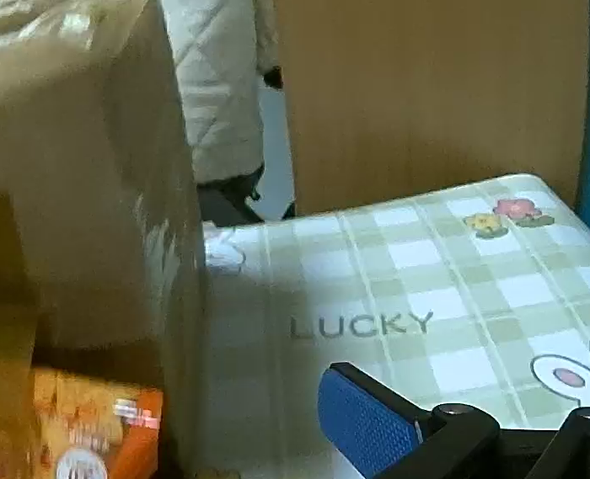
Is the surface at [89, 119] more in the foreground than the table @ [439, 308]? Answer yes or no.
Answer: yes
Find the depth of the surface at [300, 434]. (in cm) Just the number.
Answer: 32.7
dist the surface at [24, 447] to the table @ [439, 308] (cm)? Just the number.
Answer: 28.4
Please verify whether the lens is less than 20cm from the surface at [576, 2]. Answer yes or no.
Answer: no
